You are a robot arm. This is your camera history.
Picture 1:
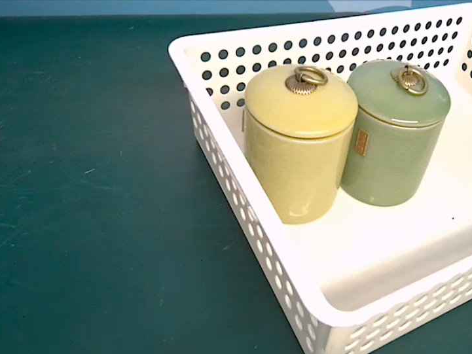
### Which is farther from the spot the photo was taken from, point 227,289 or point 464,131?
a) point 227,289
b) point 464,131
b

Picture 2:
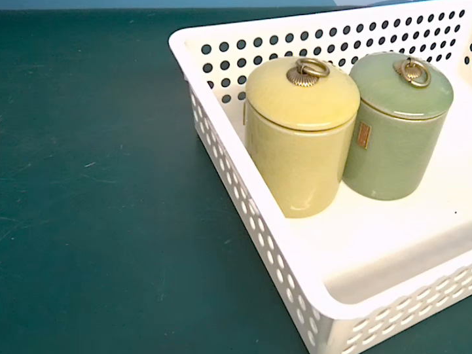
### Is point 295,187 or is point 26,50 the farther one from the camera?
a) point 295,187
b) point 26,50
b

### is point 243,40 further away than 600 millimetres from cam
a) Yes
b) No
b

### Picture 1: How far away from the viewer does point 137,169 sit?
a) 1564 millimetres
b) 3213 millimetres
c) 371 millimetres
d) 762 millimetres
c

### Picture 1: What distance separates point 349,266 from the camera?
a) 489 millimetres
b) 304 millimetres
b

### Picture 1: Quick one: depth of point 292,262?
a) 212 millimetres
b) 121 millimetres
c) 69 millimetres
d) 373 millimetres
a

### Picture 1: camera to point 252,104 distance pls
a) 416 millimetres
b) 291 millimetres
b

